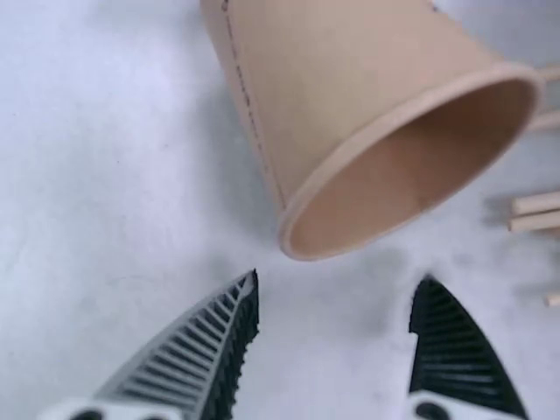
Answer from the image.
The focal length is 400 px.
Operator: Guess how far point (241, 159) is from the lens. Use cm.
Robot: Roughly 16.1 cm
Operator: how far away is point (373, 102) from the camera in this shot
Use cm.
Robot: Roughly 7.9 cm
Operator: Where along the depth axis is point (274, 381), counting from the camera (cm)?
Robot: Roughly 15.2 cm
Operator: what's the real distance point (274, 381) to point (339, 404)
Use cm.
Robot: Roughly 2.6 cm
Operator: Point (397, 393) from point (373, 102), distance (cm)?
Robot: Roughly 11.5 cm
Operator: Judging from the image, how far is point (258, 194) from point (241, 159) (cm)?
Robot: Roughly 1.6 cm
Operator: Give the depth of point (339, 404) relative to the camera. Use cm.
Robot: Roughly 14.8 cm
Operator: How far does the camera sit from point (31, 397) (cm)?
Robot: Roughly 16.4 cm
